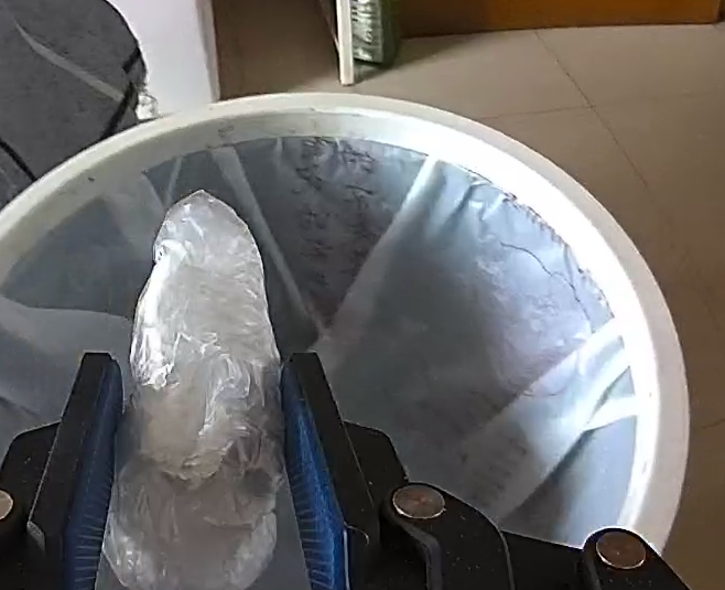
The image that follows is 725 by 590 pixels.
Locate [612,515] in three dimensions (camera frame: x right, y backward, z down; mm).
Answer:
(75, -183, 65)

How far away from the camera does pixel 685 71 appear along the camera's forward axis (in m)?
1.20

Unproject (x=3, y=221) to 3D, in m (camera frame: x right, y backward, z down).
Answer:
(-0.130, -0.223, -0.025)

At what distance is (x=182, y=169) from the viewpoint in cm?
26.7

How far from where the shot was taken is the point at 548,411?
24.6cm

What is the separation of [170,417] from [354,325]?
22.9cm

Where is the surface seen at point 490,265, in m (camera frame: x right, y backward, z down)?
(0.053, -0.275, -0.011)

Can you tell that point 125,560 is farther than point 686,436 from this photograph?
No

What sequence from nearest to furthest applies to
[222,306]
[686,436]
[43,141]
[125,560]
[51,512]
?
1. [51,512]
2. [125,560]
3. [222,306]
4. [686,436]
5. [43,141]

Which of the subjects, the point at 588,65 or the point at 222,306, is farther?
the point at 588,65

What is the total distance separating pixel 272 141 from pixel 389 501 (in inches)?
8.32

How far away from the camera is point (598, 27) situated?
127.0 centimetres

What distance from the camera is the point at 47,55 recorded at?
401 millimetres

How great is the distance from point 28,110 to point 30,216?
5.88 inches

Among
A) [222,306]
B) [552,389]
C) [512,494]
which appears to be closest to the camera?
[222,306]

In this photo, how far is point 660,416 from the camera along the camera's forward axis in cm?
18.1

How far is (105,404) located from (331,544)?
45 mm

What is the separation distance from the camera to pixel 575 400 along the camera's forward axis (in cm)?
23.3

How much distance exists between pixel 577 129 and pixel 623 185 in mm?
136

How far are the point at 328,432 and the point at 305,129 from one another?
193 millimetres

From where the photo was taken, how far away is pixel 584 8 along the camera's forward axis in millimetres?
1226

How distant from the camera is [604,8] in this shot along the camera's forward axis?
123.4 centimetres

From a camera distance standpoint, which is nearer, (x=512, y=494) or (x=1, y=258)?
(x=1, y=258)
